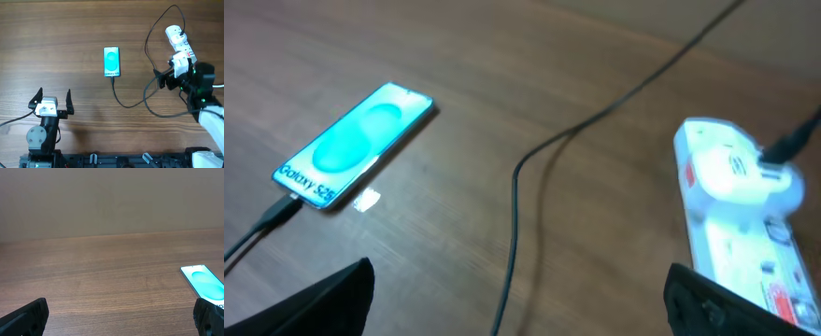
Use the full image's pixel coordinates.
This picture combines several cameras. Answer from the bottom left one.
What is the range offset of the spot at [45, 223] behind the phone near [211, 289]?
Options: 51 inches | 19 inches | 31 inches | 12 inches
12 inches

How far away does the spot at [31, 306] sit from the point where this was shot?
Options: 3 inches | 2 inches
3 inches

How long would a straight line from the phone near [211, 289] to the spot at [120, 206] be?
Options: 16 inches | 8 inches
16 inches

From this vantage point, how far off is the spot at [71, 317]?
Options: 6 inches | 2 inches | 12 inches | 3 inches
12 inches

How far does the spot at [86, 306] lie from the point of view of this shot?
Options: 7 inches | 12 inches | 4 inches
12 inches

